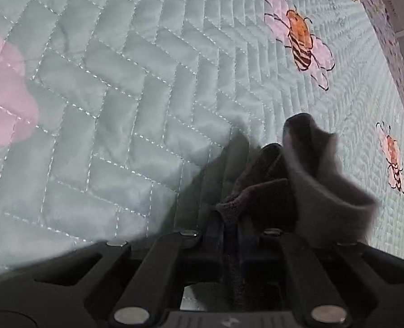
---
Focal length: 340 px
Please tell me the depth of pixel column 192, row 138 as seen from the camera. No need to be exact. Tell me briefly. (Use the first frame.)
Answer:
The camera depth at pixel column 192, row 138 is 16 centimeters.
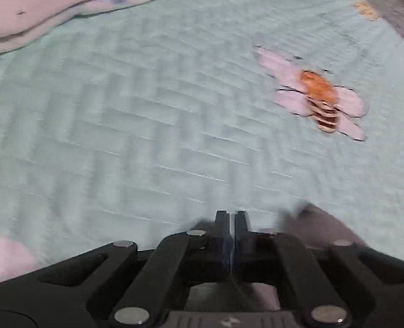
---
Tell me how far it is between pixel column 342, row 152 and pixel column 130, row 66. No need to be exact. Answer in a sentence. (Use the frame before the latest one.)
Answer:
The distance from pixel column 342, row 152 to pixel column 130, row 66 is 25 centimeters.
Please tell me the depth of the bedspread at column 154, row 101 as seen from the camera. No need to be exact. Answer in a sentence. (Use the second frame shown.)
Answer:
The bedspread at column 154, row 101 sits 20 centimeters from the camera.
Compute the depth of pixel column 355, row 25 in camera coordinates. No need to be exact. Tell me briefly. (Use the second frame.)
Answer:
The depth of pixel column 355, row 25 is 52 centimeters.
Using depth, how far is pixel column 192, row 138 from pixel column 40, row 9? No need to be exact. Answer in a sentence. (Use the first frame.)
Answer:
The 3D distance between pixel column 192, row 138 and pixel column 40, row 9 comes to 9 centimeters.
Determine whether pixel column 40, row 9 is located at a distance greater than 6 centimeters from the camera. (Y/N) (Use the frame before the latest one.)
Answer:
Y
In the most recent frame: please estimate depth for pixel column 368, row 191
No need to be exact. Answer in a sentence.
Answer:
From the lens, pixel column 368, row 191 is about 26 centimeters away.
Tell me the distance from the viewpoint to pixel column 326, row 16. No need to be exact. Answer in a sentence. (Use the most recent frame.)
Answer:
Relative to the camera, pixel column 326, row 16 sits at a depth of 45 centimeters.
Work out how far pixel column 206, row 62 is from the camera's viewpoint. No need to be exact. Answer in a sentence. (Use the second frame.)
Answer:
Pixel column 206, row 62 appears at a camera distance of 24 centimeters.
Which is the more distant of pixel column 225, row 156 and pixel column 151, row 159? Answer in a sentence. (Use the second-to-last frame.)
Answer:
Between pixel column 225, row 156 and pixel column 151, row 159, the more distant from the lens is pixel column 225, row 156.
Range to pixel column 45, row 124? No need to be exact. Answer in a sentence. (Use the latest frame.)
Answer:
The distance between the lens and pixel column 45, row 124 is 15 centimeters.
